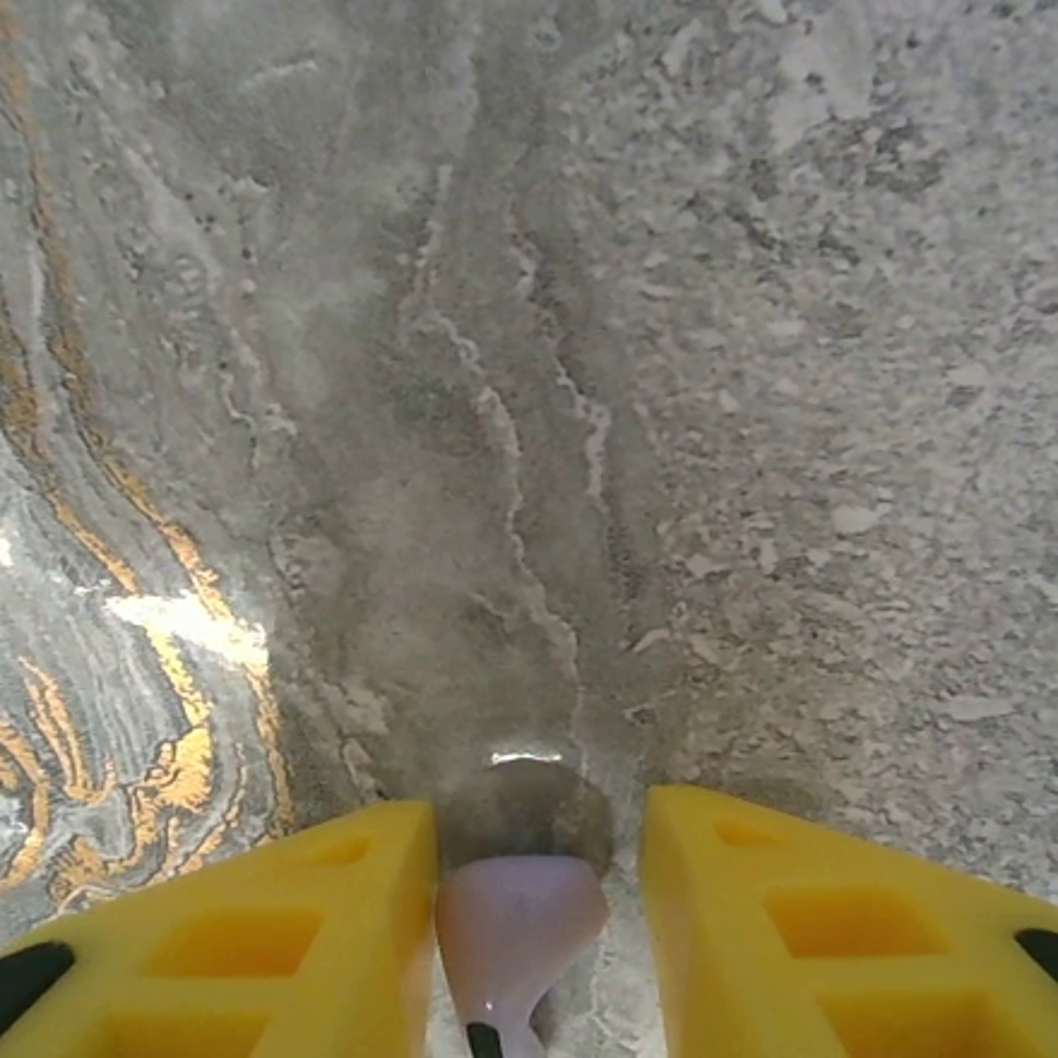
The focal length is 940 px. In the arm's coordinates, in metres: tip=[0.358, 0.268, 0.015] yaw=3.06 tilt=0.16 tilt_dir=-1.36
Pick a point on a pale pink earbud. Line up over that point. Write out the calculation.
Pale pink earbud: pixel (520, 926)
Going straight down, the gripper lands at: (542, 837)
Gap right in the picture ≈ -0.002 m
Gap up in the picture ≈ -0.005 m
Picture right, in the arm's axes = (cos(yaw), sin(yaw)) = (cos(3.06), sin(3.06)) = (-0.997, 0.082)
Picture up, in the arm's axes = (-sin(yaw), cos(yaw)) = (-0.082, -0.997)
Move = gap right × picture right + gap up × picture up = -0.002 × (-0.997, 0.082) + (-0.005) × (-0.082, -0.997) = (0.002, 0.005) m
Target = tip + move = (0.358, 0.268) + (0.002, 0.005) = (0.360, 0.273) m
Length of the move = √(0.002² + 0.005²) = 0.005 m
Already lined up (within 0.02 m)? 0.005 < 0.02, so yes
